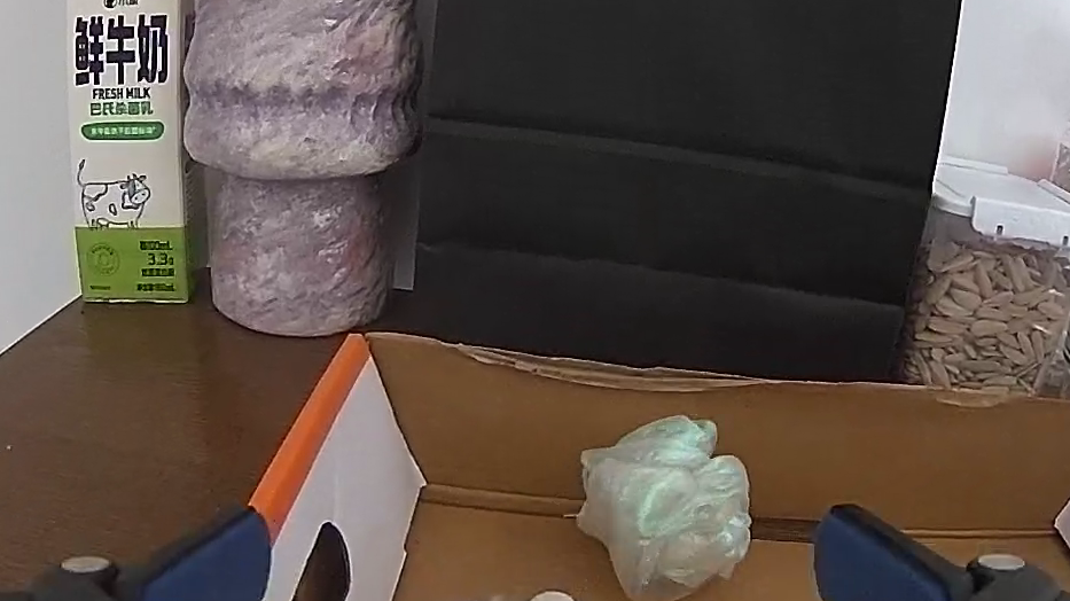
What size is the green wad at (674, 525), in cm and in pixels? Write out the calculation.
Actual span ≈ 6.1 cm
Endpoints: (632, 430), (702, 588)
Apparent span = √((702 - 632)² + (588 - 430)²) = 173 px
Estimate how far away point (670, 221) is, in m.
0.424
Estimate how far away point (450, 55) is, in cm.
40.6
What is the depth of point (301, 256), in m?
0.452
